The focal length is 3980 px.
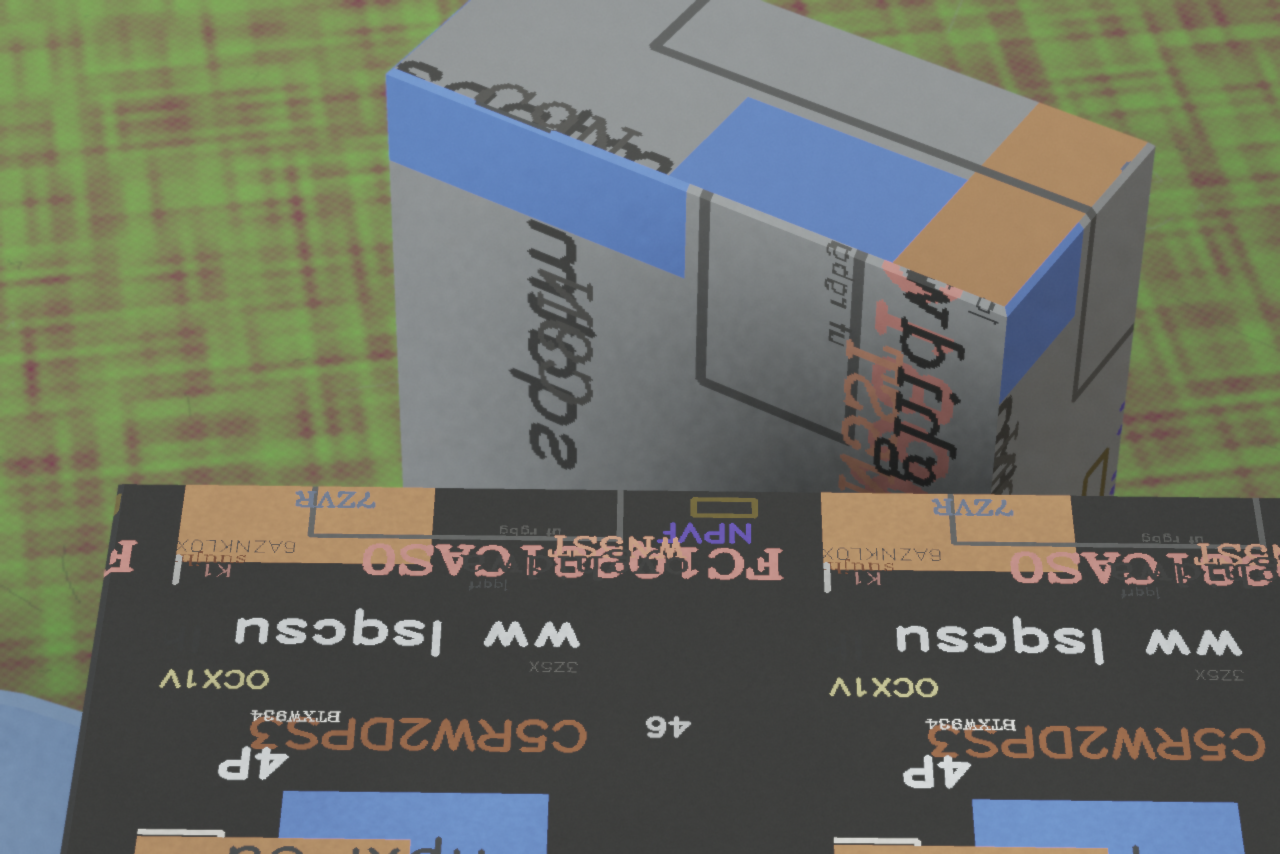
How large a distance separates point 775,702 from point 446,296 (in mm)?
163

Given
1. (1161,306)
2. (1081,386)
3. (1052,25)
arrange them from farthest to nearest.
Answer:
(1052,25), (1161,306), (1081,386)

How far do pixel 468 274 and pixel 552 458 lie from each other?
0.030m

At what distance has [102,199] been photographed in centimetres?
78.9

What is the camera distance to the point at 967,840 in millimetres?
377

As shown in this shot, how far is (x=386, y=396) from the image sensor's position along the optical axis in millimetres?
745

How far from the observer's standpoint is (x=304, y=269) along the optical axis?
0.773m

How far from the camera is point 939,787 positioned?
382 mm

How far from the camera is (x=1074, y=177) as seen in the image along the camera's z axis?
50.7 centimetres

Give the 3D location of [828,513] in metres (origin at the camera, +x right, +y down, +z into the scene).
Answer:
(0.019, 0.009, 0.411)

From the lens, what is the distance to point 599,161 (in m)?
0.510

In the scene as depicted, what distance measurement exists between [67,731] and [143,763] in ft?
0.824

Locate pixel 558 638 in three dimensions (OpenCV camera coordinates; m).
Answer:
(-0.008, 0.021, 0.397)

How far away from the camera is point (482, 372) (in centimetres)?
54.7

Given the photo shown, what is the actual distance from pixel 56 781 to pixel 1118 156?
0.218 meters

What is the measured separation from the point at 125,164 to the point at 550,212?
0.292 metres

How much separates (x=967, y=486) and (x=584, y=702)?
0.129 metres

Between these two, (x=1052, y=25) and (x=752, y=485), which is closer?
(x=752, y=485)

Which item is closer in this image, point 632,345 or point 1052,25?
point 632,345

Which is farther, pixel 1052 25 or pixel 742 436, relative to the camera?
pixel 1052 25

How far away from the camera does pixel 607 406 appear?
53.7 cm

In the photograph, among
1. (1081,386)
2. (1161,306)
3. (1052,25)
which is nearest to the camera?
(1081,386)

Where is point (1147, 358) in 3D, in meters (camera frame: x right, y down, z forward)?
(0.096, -0.013, 0.755)
